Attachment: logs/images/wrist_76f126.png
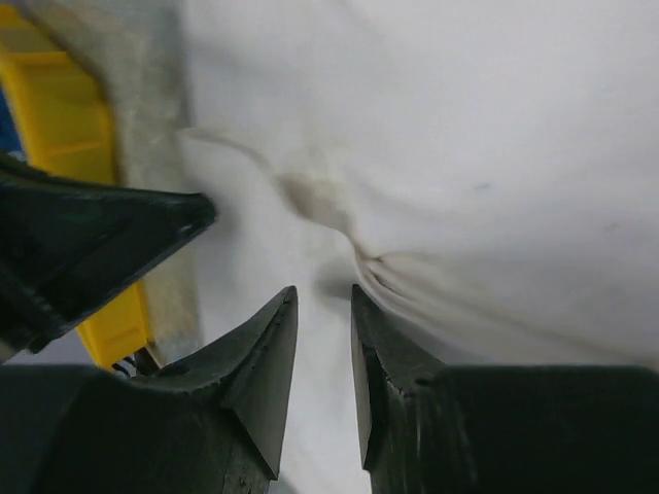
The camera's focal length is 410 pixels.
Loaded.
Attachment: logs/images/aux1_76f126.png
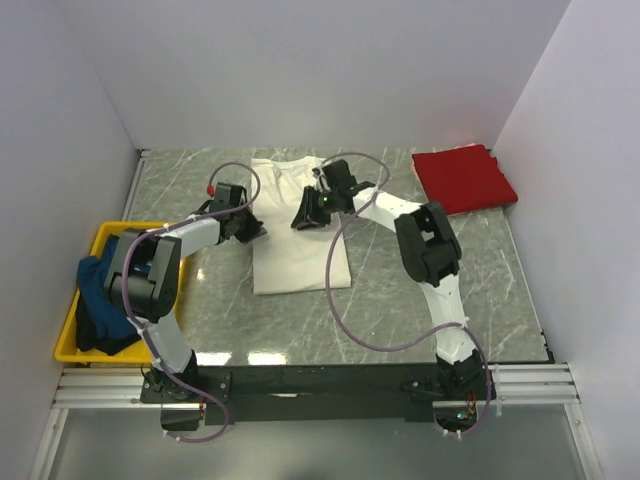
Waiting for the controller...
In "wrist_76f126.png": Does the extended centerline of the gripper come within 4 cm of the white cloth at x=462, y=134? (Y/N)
N.
